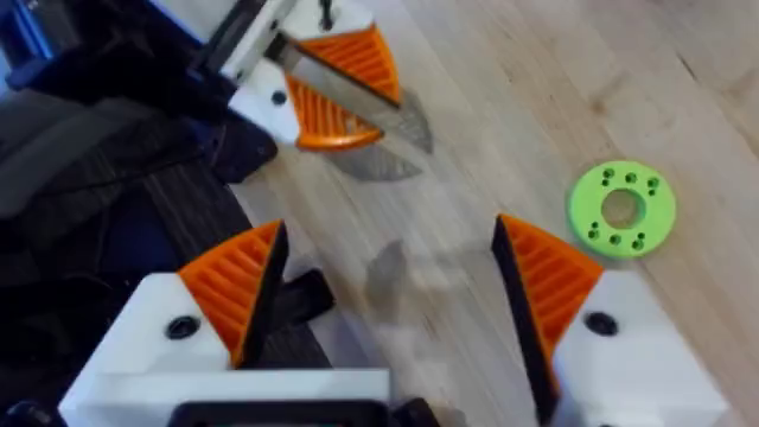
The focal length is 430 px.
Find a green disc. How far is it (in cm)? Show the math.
Pixel: (631, 177)
Endpoints: (622, 161), (622, 256)
Size in pixels = 256 − 161 = 95 px
Real size ≈ 8.6 cm
Depth = focal length × real size ÷ size in pixels = 430 × 8.6 ÷ 95 = 38.9 cm
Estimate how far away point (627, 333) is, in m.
0.10
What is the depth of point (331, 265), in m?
0.46
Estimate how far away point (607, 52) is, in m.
0.42
